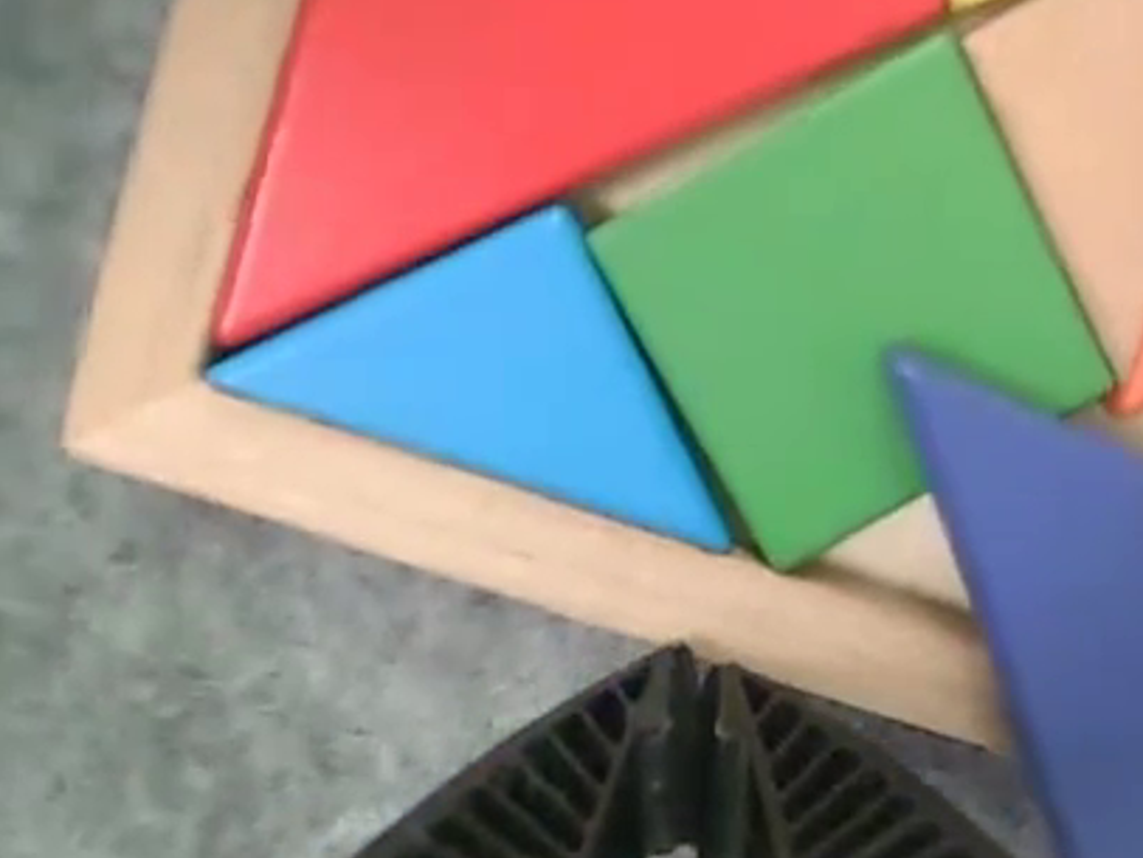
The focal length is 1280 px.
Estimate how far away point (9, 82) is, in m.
0.114
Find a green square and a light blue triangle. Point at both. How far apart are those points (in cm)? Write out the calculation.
Green square: at (845, 282), depth ≈ 11.6 cm
Light blue triangle: at (482, 378), depth ≈ 11.5 cm
Difference across the image ≈ 3.4 cm
Depth difference = 11.6 − 11.5 = 0.1 cm
Straight-line distance = √(difference across the image² + depth difference²) = √(3.4² + 0.1²) = 3.4 cm
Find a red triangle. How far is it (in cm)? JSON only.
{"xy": [567, 15], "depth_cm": 10.8}
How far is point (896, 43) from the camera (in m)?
0.113
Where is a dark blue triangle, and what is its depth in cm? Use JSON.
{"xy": [1113, 606], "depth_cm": 11.9}
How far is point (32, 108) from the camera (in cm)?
11.5
